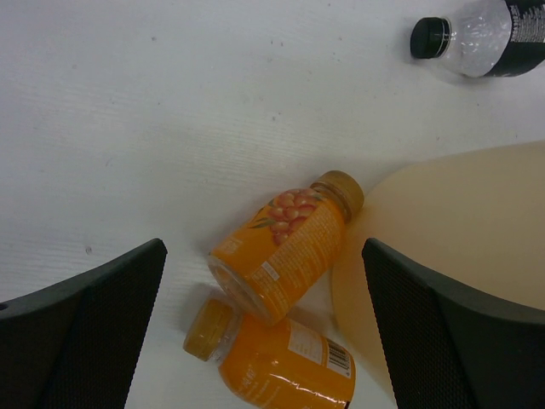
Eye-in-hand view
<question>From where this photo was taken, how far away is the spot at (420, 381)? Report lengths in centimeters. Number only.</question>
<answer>9.2</answer>
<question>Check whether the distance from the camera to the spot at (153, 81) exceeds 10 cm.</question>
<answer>Yep</answer>
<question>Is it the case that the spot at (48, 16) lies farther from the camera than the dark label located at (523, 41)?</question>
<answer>Nope</answer>
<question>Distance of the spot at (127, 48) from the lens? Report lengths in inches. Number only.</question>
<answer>8.8</answer>
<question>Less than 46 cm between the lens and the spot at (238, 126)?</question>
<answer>Yep</answer>
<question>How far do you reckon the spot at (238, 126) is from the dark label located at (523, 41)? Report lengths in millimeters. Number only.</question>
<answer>236</answer>
